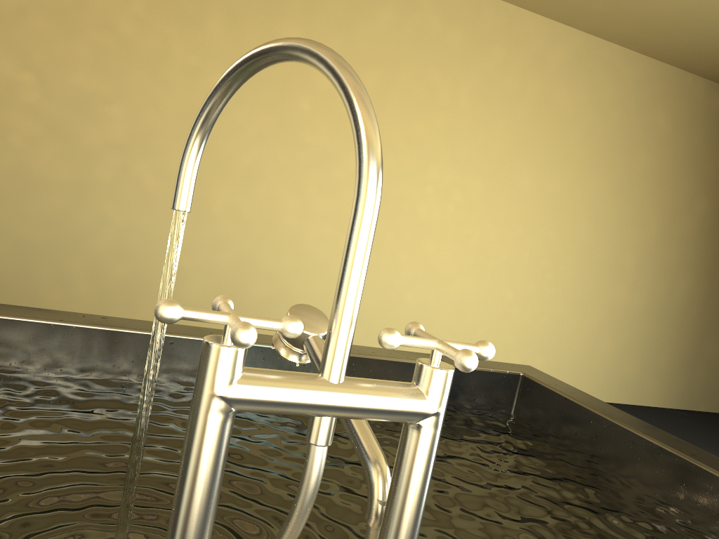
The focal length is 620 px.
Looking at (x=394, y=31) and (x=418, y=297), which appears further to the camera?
(x=418, y=297)

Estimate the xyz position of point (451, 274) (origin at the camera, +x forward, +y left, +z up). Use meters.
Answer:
(4.30, -0.63, -0.10)

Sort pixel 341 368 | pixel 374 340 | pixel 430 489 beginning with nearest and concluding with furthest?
1. pixel 341 368
2. pixel 430 489
3. pixel 374 340

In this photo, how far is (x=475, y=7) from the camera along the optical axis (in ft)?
13.4

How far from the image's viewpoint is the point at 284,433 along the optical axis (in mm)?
1196

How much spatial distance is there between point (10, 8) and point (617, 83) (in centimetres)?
394

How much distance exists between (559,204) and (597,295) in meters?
0.81

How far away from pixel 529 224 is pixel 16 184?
10.7 feet

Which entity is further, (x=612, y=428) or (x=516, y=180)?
(x=516, y=180)

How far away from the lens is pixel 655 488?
4.06 feet

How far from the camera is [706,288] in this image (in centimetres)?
521

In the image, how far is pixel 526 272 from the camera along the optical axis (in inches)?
178

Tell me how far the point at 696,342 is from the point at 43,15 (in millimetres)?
5300

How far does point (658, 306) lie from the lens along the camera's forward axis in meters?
5.04

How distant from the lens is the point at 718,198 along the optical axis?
511 cm

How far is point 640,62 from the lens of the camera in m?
4.63

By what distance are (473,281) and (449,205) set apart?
579 millimetres

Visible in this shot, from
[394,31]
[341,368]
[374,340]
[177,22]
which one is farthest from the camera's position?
[374,340]

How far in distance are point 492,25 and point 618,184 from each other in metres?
1.57

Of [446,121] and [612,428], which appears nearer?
[612,428]

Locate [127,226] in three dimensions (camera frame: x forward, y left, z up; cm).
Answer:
(351, 131, 19)

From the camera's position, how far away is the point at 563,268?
4.64 metres

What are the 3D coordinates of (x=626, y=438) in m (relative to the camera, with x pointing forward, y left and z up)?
(1.32, -0.57, -0.38)
